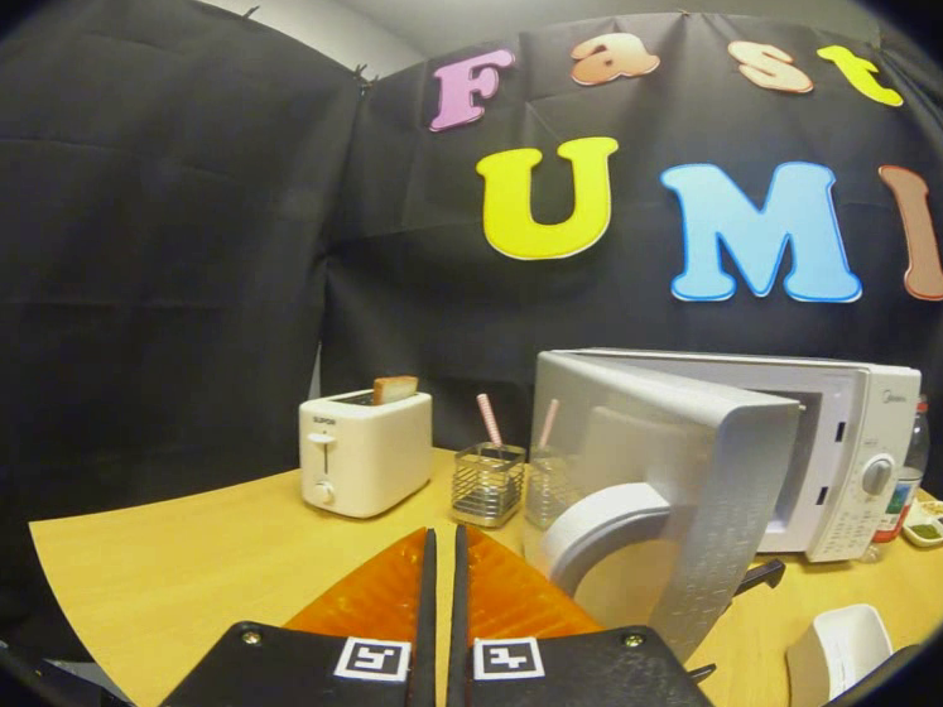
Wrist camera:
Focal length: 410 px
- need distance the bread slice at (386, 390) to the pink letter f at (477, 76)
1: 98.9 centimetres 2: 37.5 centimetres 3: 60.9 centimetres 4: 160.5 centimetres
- 1: 98.9 centimetres
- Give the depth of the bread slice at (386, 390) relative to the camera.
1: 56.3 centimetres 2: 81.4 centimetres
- 1: 56.3 centimetres
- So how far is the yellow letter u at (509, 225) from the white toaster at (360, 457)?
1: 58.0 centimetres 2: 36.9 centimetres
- 1: 58.0 centimetres
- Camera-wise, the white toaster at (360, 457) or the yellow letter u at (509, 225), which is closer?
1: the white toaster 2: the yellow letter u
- 1: the white toaster
